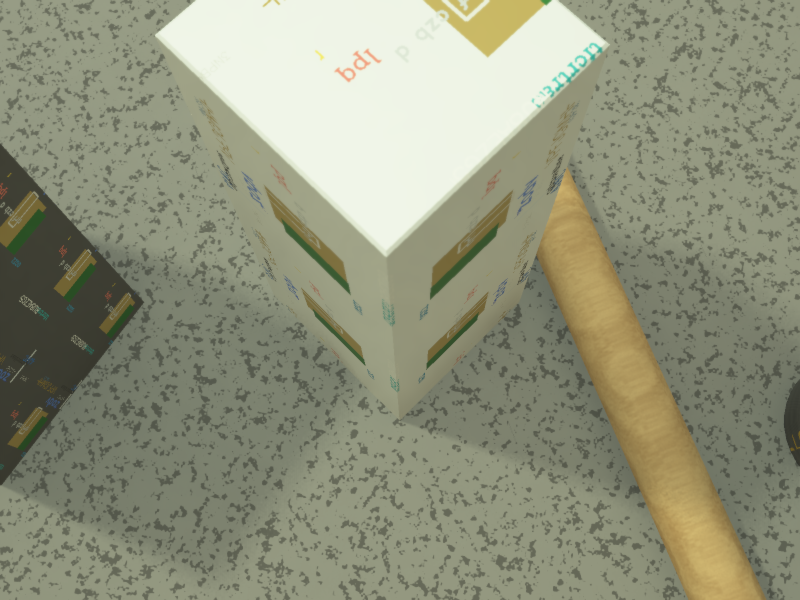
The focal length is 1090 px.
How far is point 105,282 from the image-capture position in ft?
1.250

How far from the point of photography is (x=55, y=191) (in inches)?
17.21

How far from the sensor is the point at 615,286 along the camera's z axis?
0.400 metres

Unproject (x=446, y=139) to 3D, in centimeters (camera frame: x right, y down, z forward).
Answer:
(0.9, -3.3, 22.0)

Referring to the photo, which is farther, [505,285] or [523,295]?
[523,295]

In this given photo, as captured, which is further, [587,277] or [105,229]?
[105,229]

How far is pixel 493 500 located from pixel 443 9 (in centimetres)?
22.2

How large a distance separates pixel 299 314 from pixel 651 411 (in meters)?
0.133

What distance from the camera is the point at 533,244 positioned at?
1.128 feet

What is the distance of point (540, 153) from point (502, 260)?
0.073 meters

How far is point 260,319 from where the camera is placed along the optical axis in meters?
0.422

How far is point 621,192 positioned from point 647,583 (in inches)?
5.95

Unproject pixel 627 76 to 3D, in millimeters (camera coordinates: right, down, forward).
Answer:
(94, -92, 447)

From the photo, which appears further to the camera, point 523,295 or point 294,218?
point 523,295

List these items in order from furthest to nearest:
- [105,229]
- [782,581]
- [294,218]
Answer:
1. [105,229]
2. [782,581]
3. [294,218]

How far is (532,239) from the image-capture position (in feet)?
1.100

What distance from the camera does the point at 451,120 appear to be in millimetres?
221

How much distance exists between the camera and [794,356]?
1.363 ft

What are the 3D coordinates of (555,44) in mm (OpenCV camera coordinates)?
(32, -53, 226)

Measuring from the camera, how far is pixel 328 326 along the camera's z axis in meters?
0.365

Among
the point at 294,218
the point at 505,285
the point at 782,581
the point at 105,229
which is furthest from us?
the point at 105,229

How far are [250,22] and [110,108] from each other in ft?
0.776

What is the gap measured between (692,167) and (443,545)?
18.0cm
